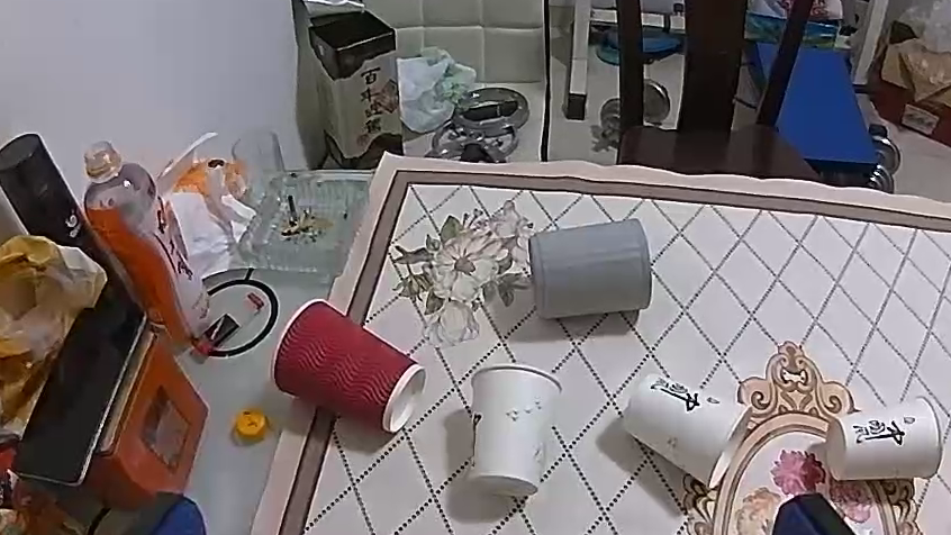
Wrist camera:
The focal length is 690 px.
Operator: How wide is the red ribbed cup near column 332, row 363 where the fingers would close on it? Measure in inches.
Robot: roughly 2.9 in
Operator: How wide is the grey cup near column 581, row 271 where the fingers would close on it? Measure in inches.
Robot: roughly 4.2 in
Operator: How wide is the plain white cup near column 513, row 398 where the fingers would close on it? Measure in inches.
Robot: roughly 2.4 in
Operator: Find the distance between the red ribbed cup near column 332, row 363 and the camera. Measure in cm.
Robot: roughly 55.5 cm
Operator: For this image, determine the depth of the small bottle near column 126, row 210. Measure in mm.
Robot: roughly 534 mm
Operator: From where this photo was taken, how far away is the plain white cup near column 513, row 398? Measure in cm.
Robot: roughly 53.3 cm
